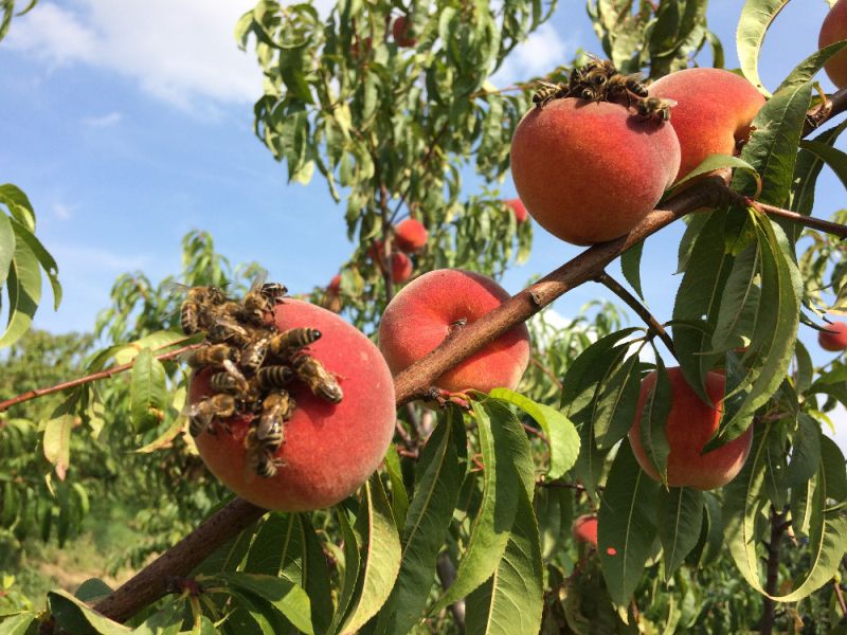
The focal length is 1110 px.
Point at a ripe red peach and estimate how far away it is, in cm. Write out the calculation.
Position in the image: (316, 423)
Endpoints: (252, 502), (373, 345)
Size in the image = √((373 − 252)² + (502 − 345)²) = 198 px
Real size ≈ 6.9 cm
Distance from the camera = focal length × real size / size in the image = 1110 × 6.9 / 198 = 38.7 cm
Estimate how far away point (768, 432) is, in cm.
58.3
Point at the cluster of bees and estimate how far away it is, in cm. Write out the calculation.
Position in the image: (250, 367)
Endpoints: (218, 289), (282, 465)
Size in the image = √((282 − 218)² + (465 − 289)²) = 187 px
Real size ≈ 6.4 cm
Distance from the camera = focal length × real size / size in the image = 1110 × 6.4 / 187 = 38.0 cm
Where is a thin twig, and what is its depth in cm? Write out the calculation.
Position in the image: (636, 308)
Endpoints: (600, 272), (676, 356)
Size in the image = √((676 − 600)² + (356 − 272)²) = 113 px
Real size ≈ 5.0 cm
Distance from the camera = focal length × real size / size in the image = 1110 × 5.0 / 113 = 49.1 cm
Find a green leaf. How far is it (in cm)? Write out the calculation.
Position in the image: (768, 331)
Endpoints: (736, 437), (785, 236)
Size in the image = √((785 − 736)² + (437 − 236)²) = 207 px
Real size ≈ 8.3 cm
Distance from the camera = focal length × real size / size in the image = 1110 × 8.3 / 207 = 44.5 cm
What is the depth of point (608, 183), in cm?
45.0
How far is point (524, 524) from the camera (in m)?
0.427
